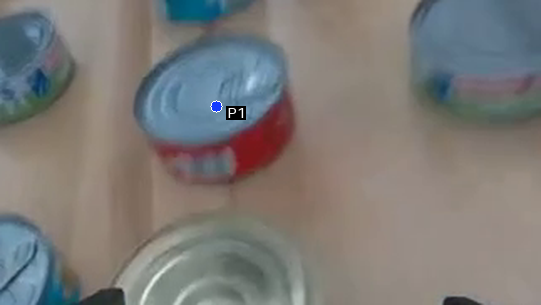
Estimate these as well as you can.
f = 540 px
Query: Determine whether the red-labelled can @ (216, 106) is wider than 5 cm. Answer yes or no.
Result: yes
